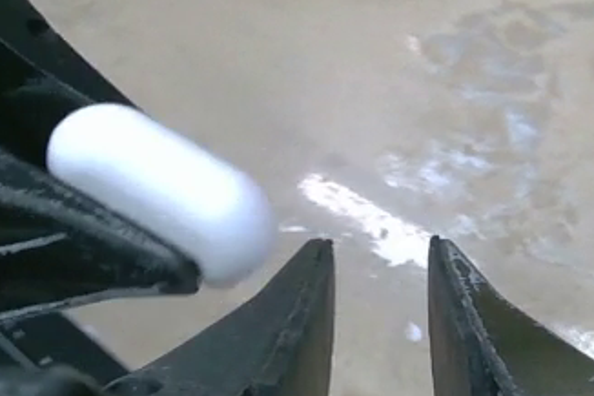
[request] What's the grasp width for the white oval capsule at (x=137, y=166) in cm?
[reply] ~2.7 cm
[request] Length of the white oval capsule at (x=137, y=166) (longest side) in cm?
[reply] ~6.6 cm
